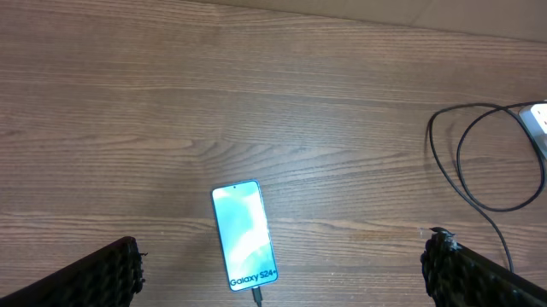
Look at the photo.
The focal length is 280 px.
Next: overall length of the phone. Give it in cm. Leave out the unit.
15.6
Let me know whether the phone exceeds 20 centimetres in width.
No
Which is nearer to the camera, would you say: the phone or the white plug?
phone
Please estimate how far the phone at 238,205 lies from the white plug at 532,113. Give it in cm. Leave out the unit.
57.0
